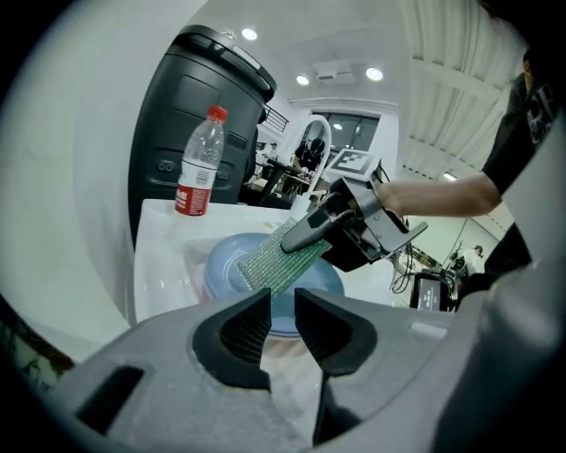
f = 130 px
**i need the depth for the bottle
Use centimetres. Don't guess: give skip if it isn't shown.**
17.9 cm

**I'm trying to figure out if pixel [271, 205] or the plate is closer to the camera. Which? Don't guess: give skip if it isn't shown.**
the plate

